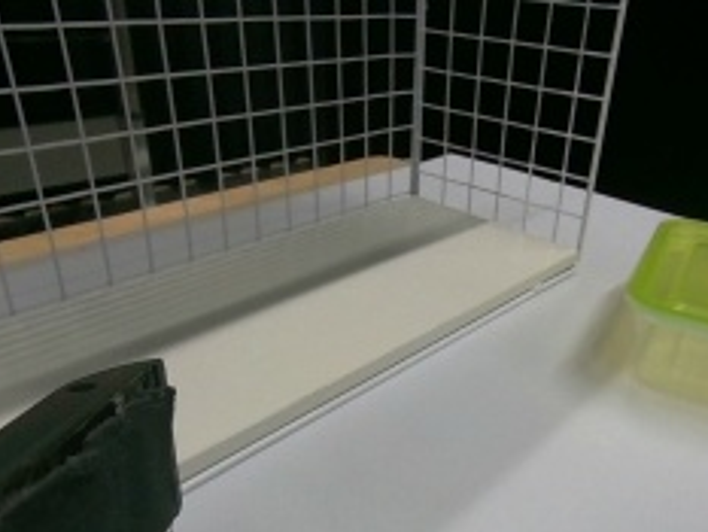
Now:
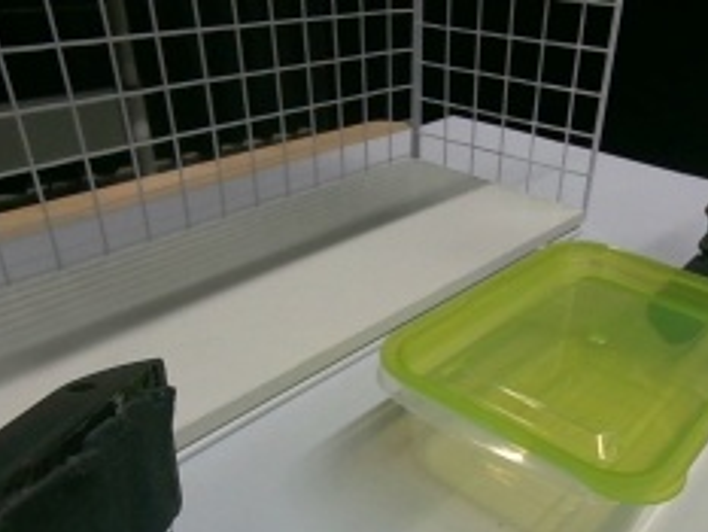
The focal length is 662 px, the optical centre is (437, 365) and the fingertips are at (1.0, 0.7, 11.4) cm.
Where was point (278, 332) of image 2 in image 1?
[280, 366]
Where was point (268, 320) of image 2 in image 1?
[271, 354]
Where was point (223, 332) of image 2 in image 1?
[226, 365]
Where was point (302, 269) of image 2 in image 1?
[303, 303]
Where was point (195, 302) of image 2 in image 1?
[198, 335]
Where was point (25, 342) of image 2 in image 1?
[28, 372]
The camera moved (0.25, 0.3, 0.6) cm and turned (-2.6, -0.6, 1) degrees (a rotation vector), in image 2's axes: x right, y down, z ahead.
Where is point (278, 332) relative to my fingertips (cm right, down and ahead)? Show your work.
Match in image 1: (280, 366)
Lens distortion: small
Without the rotation = (280, 366) rotated by (2.6, 0.6, -1) degrees = (287, 339)
Disparity in x = 287 - 278 = 9 px, too small to triangulate
Estimated depth ≈ 30.6 cm
Right of the camera = (x - centre x) × depth / focal length = (278 - 437) × 30.6 / 662 = -7.3 cm
Down from the camera = (y - centre y) × depth / focal length = (332 - 365) × 30.6 / 662 = -1.5 cm
From the fingertips = (right, down, depth) - fingertips = (-7.3, -1.5, 30.6) - (1.0, 0.7, 11.4) = (-8.3, -2.2, 19.2) cm
Between the fingers? no
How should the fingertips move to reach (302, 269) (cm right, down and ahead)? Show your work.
Match in image 1: (303, 303)
Lens distortion: small
Without the rotation = (303, 303) rotated by (2.6, 0.6, -1) degrees = (308, 275)
Disparity in x = 308 - 302 = 6 px, too small to triangulate
Estimated depth ≈ 35.8 cm
Right of the camera = (x - centre x) × depth / focal length = (302 - 437) × 35.8 / 662 = -7.3 cm
Down from the camera = (y - centre y) × depth / focal length = (269 - 365) × 35.8 / 662 = -5.2 cm
From the fingertips = (right, down, depth) - fingertips = (-7.3, -5.2, 35.8) - (1.0, 0.7, 11.4) = (-8.3, -5.9, 24.4) cm
Between the fingers? no
